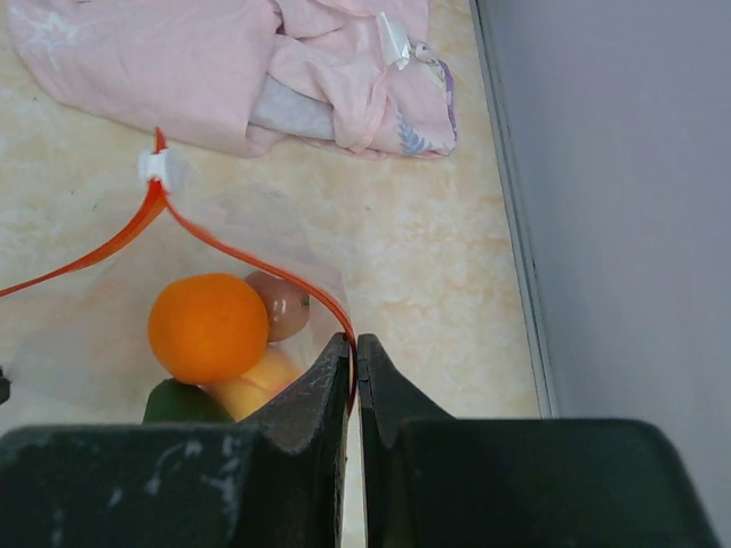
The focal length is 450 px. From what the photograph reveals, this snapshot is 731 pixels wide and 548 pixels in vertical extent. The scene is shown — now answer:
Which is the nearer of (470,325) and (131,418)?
(131,418)

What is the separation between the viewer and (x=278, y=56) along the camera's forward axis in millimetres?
402

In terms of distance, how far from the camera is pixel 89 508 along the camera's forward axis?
30 mm

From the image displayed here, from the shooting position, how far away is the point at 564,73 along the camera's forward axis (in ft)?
1.618

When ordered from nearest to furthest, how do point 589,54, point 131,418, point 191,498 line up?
point 191,498, point 131,418, point 589,54

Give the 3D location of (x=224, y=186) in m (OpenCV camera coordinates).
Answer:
(-0.134, -0.086, 0.424)

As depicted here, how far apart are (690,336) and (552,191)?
21.7cm

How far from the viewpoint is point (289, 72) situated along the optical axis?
40.5 centimetres

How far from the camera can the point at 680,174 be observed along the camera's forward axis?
0.377 meters

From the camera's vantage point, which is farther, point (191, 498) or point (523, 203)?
point (523, 203)

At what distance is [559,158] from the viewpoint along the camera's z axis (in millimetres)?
508

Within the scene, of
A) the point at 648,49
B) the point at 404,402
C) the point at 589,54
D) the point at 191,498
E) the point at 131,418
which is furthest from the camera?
the point at 589,54

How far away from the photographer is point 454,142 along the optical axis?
47.5 cm

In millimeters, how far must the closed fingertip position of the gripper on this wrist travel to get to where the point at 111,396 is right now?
302

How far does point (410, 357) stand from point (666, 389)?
0.233 m

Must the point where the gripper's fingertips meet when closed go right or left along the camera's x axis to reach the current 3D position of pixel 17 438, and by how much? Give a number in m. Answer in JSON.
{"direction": "left", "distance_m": 0.022}

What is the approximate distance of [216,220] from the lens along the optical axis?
0.414 meters

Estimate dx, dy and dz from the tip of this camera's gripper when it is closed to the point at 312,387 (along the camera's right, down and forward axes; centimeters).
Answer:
(-0.7, 0.3, -5.4)

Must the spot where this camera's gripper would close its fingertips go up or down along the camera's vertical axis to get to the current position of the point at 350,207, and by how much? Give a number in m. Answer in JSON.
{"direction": "up", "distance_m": 0.092}

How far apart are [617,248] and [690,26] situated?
193 millimetres

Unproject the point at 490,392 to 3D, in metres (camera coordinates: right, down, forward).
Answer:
(0.131, 0.120, 0.468)

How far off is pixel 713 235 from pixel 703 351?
0.096 m

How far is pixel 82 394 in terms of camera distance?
1.161ft

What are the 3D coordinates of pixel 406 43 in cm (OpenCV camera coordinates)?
(3.8, -21.8, 41.4)

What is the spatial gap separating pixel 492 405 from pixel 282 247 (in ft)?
0.883

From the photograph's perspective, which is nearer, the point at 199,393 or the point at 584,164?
the point at 199,393

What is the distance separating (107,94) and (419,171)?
306 mm
